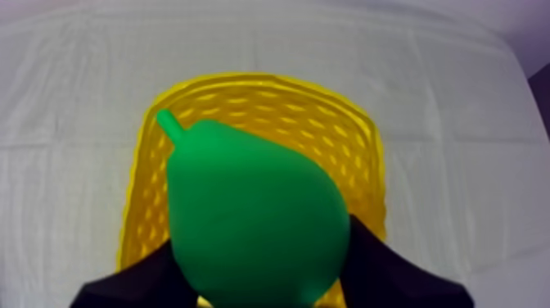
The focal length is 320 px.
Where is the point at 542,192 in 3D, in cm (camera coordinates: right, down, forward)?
(39.5, 5.6, 36.7)

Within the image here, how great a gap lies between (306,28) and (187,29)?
0.487ft

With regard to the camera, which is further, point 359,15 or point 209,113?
point 359,15

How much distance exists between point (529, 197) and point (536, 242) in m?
0.07

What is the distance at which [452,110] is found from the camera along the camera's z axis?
1.236 feet

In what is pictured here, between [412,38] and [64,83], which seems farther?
[412,38]

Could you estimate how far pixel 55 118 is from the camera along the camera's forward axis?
292mm

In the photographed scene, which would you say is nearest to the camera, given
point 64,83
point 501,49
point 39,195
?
point 39,195

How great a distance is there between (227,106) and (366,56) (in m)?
0.21

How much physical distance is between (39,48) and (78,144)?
0.17 m

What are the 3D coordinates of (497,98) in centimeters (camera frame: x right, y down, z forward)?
(32.6, -8.7, 40.2)

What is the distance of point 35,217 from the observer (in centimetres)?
25.5

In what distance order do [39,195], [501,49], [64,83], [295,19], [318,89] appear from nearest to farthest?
[318,89]
[39,195]
[64,83]
[295,19]
[501,49]

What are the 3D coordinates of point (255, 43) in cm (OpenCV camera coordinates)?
(-3.4, -13.3, 35.9)

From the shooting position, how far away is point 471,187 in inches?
13.58

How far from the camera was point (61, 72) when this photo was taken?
31.1 centimetres

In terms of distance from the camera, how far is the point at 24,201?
0.843 ft

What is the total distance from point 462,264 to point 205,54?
385mm

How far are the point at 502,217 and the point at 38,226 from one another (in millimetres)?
547

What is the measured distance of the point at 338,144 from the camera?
27.5cm

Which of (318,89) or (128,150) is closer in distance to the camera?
(318,89)

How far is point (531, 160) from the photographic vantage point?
37.9 centimetres

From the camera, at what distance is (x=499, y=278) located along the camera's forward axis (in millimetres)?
312
